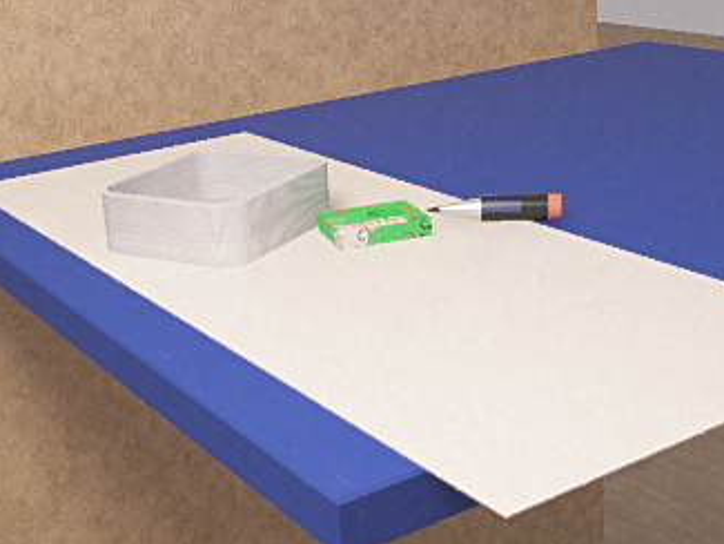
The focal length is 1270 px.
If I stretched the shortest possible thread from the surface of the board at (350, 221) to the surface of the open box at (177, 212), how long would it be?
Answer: 0.2 inches
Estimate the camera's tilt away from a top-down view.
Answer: 71 deg
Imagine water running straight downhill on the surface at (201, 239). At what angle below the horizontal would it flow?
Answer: 90 deg
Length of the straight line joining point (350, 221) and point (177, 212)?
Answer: 4.5 inches
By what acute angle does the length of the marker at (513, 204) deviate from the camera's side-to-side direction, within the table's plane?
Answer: 7 deg
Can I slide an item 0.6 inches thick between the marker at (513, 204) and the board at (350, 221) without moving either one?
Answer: nope
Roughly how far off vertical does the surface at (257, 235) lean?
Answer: 0 deg
